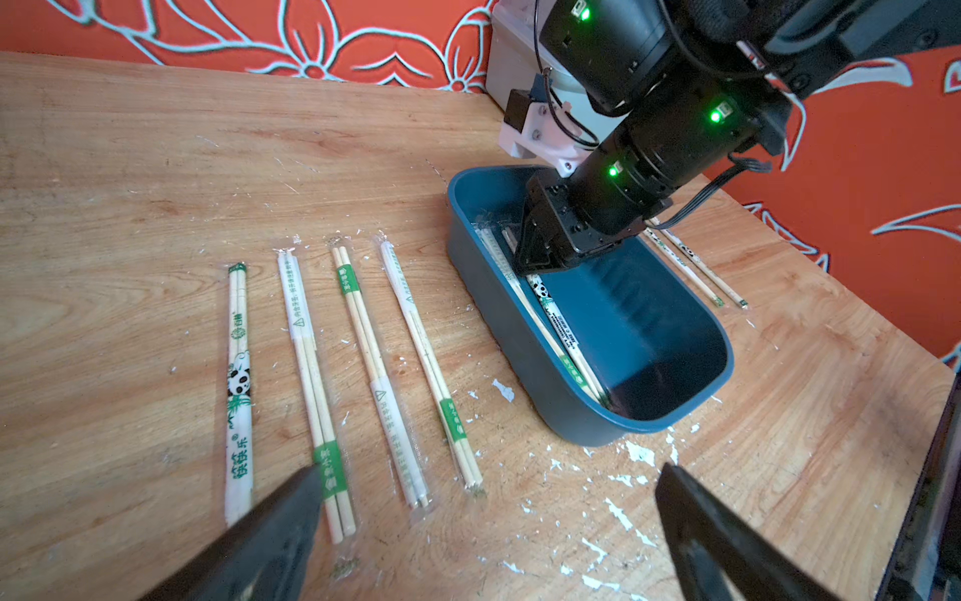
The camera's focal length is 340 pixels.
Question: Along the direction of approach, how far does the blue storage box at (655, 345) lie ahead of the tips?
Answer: 0.190 metres

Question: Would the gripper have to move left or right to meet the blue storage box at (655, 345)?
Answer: right

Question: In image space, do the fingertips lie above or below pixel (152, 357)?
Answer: below

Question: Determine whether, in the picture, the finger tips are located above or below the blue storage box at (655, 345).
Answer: below

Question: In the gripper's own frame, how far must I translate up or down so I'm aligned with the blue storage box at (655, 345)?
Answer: down: 0.090 metres

